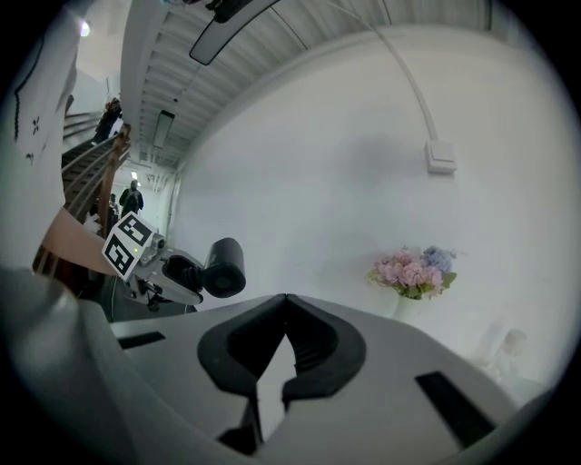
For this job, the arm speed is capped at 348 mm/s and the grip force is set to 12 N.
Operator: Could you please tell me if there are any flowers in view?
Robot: Yes, there are.
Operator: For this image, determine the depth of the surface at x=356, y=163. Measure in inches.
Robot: Approximately 16.8 inches.
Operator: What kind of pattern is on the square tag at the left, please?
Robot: Black-and-white blocky marker pattern
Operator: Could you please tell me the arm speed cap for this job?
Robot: 348 mm/s
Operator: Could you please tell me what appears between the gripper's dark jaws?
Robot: A white, pointed strip-like object
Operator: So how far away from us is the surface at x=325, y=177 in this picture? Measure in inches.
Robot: Estimated at 19.5 inches.
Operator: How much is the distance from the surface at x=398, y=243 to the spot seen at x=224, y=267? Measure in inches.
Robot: Roughly 17.2 inches.
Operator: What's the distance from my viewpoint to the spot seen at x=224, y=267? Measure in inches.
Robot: The camera is 7.7 inches from the spot seen at x=224, y=267.
